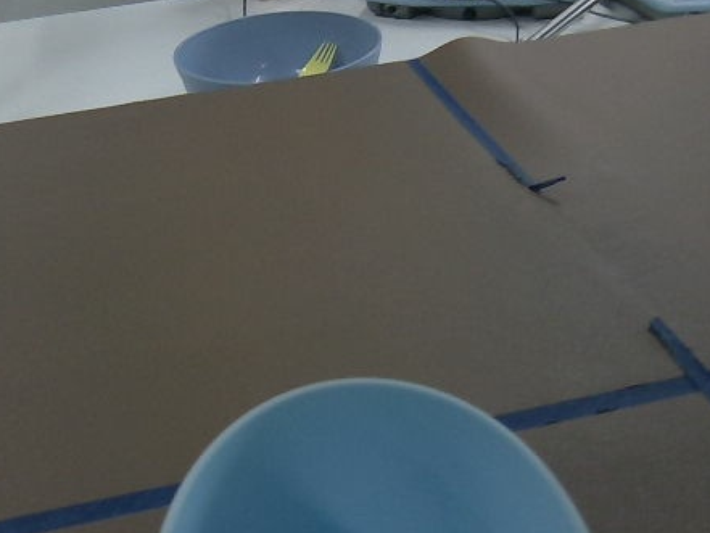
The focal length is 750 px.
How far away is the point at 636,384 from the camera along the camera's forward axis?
0.315 metres

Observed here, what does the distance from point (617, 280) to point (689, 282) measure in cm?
3.3

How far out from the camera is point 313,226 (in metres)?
0.427

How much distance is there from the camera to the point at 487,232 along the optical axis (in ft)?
1.351

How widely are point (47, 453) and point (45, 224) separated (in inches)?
7.32

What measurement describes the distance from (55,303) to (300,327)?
13.2 cm

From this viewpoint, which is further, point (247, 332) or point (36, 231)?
point (36, 231)

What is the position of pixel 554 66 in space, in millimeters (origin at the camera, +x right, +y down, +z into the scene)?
(154, -154, 591)

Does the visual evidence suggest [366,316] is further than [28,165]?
No

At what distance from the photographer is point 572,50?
2.027ft

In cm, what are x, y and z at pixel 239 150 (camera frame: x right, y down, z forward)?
(-7.9, -7.9, 50.6)

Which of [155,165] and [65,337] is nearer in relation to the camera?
[65,337]

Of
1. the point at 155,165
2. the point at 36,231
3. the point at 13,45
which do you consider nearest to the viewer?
the point at 36,231

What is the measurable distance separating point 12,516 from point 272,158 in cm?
28.5

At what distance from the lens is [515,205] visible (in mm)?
433

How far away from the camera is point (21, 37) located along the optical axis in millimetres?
1075

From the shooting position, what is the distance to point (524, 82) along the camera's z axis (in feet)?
1.863

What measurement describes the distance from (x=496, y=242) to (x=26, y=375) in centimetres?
24.5

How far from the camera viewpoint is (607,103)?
0.533 metres

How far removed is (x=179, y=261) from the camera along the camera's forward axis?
0.405m

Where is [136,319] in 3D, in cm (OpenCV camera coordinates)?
(-10.9, 2.6, 36.7)

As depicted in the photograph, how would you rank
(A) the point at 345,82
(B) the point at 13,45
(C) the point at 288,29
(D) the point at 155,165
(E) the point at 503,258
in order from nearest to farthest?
(E) the point at 503,258
(D) the point at 155,165
(A) the point at 345,82
(C) the point at 288,29
(B) the point at 13,45

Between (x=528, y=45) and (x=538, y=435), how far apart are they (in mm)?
421
